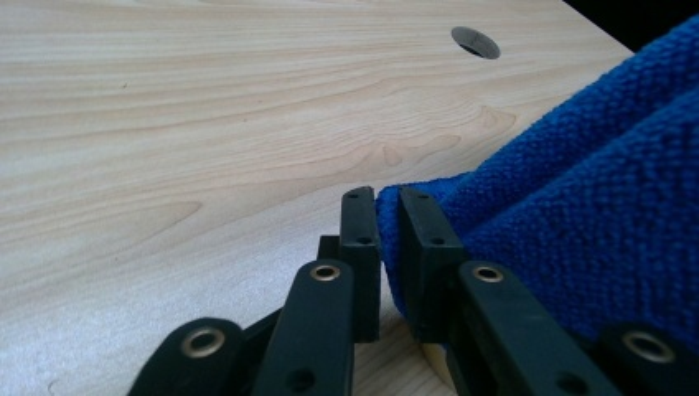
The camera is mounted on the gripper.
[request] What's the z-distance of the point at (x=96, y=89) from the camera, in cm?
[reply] Roughly 17.6 cm.
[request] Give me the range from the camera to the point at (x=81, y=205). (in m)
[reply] Roughly 0.141 m.
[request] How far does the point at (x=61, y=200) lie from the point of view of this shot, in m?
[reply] Roughly 0.140 m.
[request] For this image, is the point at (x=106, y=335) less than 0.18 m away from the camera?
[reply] Yes.
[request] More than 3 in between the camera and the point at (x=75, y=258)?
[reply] Yes.
